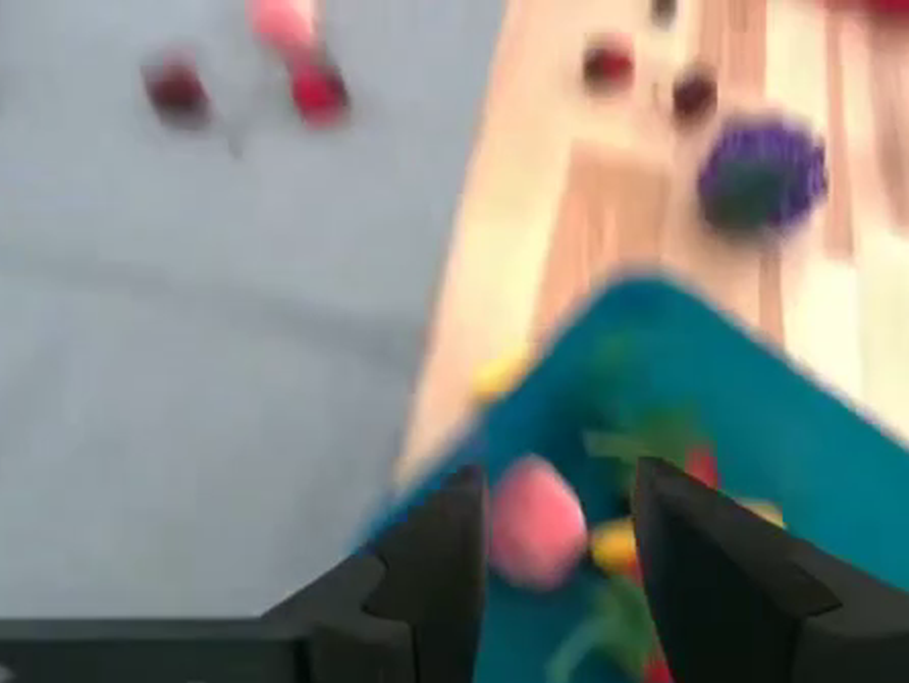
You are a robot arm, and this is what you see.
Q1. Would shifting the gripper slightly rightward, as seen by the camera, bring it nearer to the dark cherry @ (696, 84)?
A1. yes

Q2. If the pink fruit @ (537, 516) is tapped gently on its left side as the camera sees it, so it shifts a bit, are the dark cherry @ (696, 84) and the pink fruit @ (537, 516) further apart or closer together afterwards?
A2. closer together

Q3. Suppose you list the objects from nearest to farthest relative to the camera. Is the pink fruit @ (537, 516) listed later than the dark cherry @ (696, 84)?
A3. no

